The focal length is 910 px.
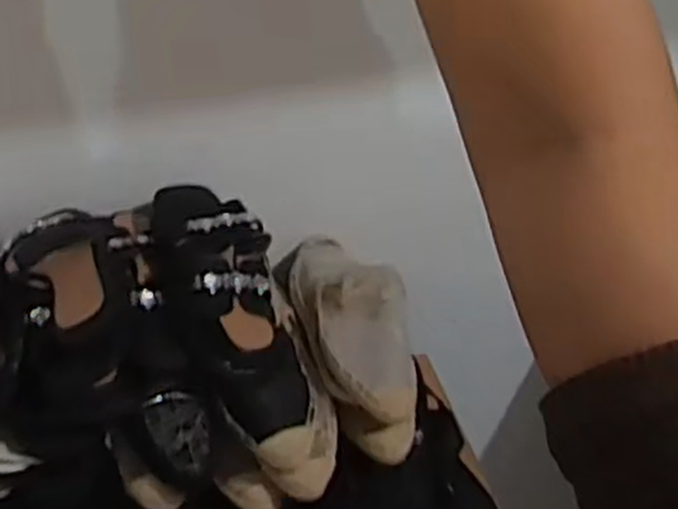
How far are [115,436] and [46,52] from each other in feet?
1.250

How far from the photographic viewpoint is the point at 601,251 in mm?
278

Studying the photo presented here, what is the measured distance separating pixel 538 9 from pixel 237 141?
795mm

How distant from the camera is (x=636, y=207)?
0.275 meters

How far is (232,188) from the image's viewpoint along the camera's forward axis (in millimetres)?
1066

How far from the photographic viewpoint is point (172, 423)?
82.3cm

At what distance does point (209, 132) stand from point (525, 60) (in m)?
0.793

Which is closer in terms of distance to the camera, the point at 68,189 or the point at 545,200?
the point at 545,200

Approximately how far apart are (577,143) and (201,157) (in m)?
0.811

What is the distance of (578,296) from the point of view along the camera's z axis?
283 mm

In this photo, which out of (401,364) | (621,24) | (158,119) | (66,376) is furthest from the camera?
(158,119)

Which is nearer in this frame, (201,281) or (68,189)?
(201,281)

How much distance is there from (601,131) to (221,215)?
2.150 ft

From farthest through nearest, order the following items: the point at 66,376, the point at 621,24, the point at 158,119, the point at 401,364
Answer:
the point at 158,119, the point at 401,364, the point at 66,376, the point at 621,24

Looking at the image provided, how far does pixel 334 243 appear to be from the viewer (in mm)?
1064

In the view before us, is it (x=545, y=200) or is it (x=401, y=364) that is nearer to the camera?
(x=545, y=200)

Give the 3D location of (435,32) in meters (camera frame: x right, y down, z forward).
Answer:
(0.033, -0.076, 0.311)

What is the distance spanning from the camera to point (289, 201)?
1.067m

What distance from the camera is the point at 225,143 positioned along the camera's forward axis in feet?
3.428

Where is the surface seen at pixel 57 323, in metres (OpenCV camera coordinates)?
(-0.238, 0.058, 0.754)

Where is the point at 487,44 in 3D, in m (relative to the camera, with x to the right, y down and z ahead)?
(0.047, -0.066, 0.290)

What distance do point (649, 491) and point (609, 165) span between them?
3.80 inches

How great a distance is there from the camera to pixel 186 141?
104.4 cm
